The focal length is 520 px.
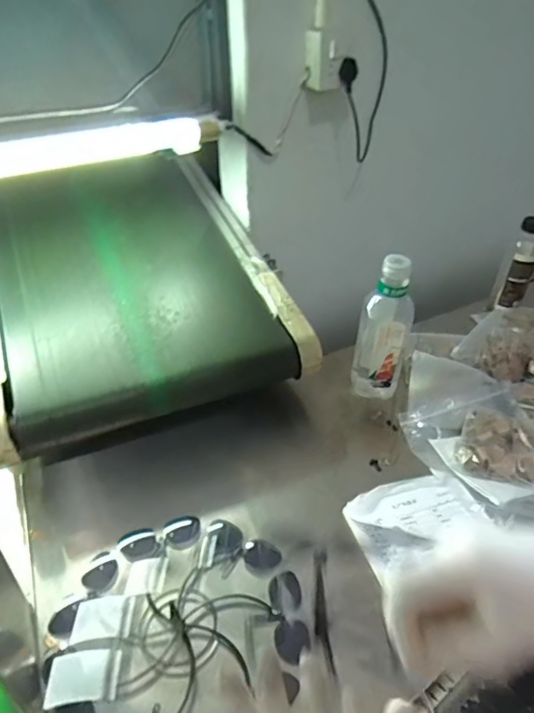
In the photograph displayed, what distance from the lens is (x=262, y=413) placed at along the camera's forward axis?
87.5cm

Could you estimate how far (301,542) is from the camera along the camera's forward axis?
64.8cm

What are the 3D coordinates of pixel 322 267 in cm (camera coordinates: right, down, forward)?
(12.4, -19.7, 116.2)

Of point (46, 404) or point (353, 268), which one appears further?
point (353, 268)

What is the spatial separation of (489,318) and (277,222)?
452 millimetres

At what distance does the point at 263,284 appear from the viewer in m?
0.879

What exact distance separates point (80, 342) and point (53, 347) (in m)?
0.037

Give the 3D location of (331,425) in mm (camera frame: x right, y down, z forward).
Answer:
(103, 109, 832)

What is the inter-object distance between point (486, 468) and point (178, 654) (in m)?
0.464

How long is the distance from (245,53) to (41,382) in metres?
0.598

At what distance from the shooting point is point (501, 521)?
0.646 m

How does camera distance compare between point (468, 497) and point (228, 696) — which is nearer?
point (228, 696)

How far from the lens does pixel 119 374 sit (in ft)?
2.415

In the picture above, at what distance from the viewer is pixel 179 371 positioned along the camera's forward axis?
74.0 centimetres

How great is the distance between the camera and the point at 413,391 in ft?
2.778

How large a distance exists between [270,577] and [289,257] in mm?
685

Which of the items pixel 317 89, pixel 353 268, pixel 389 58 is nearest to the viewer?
pixel 317 89

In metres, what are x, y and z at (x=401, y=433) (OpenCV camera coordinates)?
(0.211, 0.121, 0.821)

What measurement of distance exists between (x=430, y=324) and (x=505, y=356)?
18.7cm

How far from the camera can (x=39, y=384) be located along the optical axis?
0.713 m

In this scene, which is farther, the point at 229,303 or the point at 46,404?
the point at 229,303

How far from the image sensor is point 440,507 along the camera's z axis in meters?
0.701

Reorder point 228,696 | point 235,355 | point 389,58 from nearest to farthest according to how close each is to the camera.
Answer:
1. point 228,696
2. point 235,355
3. point 389,58
